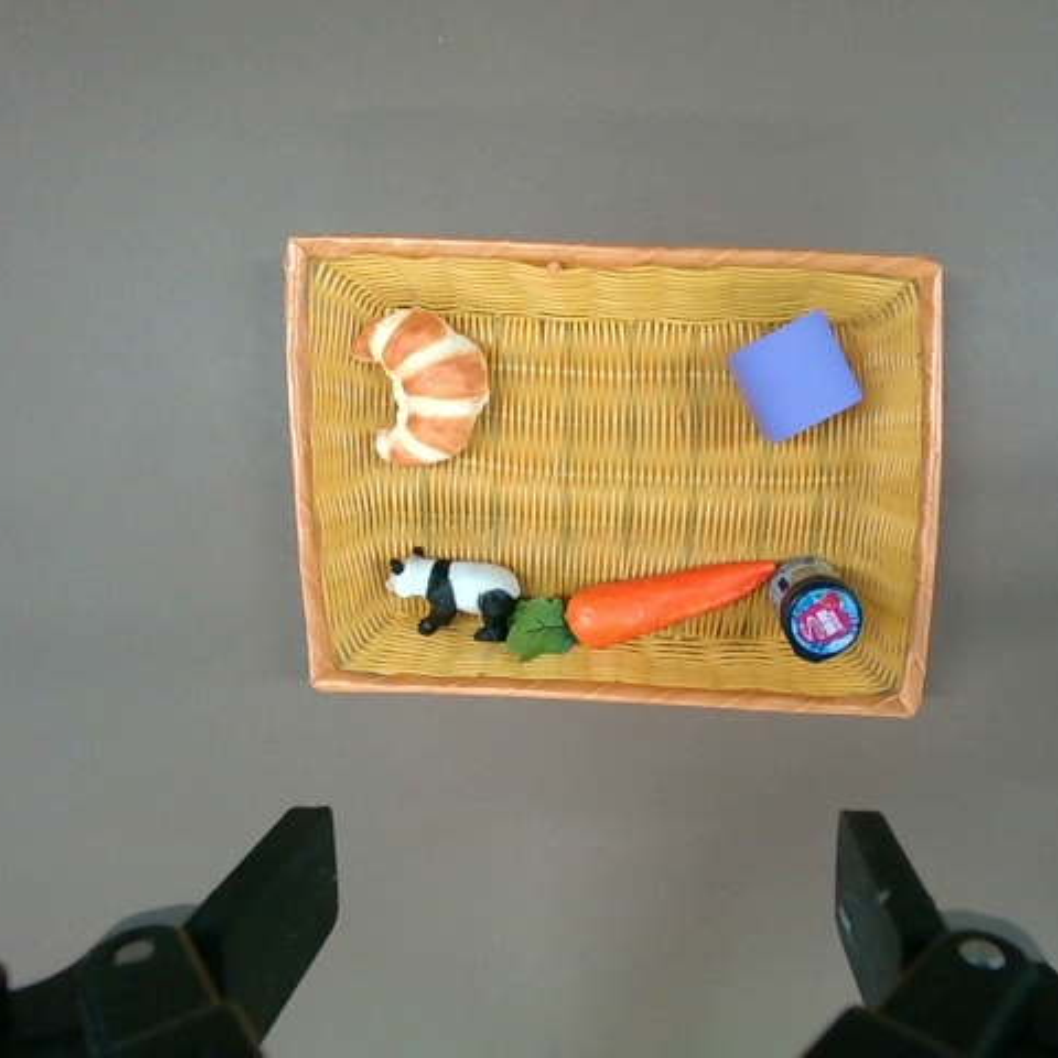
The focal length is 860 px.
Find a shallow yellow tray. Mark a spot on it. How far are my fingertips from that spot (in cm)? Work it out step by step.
Where the fingertips would meet: pixel (586, 861), depth ≈ 16.4 cm
Shallow yellow tray: pixel (616, 461), depth ≈ 58.4 cm
Ahead = object depth − fingertip depth = 58.4 − 16.4 = 42.0 cm
Right of the fingertips ≈ -0.6 cm
Down from the fingertips ≈ -11.5 cm
Straight-line distance = √(ahead² + right² + down²) = √(42.0² + (-0.6)² + (-11.5)²) = 43.6 cm
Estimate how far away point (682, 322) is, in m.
0.567
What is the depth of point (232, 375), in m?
0.586
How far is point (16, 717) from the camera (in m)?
0.627
